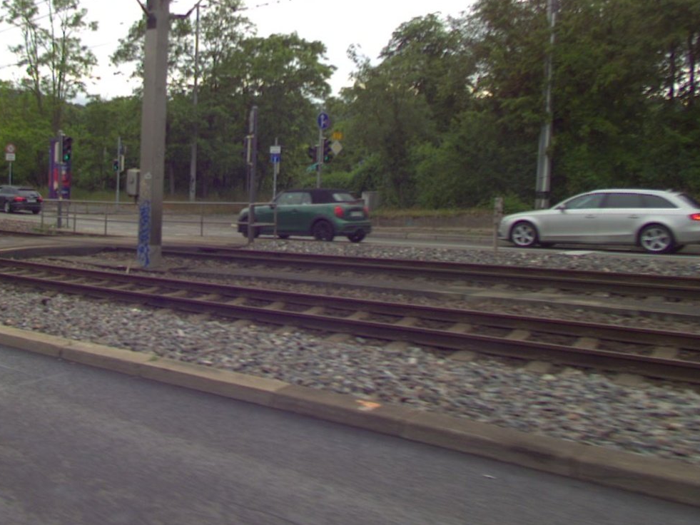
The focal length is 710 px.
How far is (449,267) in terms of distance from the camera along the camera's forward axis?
1302 cm

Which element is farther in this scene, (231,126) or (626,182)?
(231,126)

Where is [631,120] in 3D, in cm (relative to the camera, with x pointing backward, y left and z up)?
(-2524, -901, 457)

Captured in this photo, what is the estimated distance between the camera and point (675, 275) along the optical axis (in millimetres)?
12046

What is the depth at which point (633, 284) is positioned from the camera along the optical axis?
11.5m

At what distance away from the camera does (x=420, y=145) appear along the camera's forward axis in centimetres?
2833

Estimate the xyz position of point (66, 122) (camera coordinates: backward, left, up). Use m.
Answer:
(-49.30, 20.76, 9.95)

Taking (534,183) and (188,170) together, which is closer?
(534,183)

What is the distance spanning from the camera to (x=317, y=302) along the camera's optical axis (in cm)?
962

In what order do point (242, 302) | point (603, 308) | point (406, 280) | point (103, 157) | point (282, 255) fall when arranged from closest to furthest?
point (603, 308) → point (242, 302) → point (406, 280) → point (282, 255) → point (103, 157)

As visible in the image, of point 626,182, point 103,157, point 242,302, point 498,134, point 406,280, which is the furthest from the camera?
point 103,157

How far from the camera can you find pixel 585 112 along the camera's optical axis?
2343cm

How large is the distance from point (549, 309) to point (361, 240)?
9.05m

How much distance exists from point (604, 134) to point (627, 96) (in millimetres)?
2221

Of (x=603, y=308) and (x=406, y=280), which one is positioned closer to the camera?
(x=603, y=308)

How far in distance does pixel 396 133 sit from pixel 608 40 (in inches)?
311

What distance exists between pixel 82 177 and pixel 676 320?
5334 centimetres

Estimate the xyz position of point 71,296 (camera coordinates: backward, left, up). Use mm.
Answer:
(-10167, 4131, -532)

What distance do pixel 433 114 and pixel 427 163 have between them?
202 inches

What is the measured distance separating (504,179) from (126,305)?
18396mm

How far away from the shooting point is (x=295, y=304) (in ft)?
32.3

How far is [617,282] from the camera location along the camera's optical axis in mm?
11597

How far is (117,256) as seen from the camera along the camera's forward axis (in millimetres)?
15484
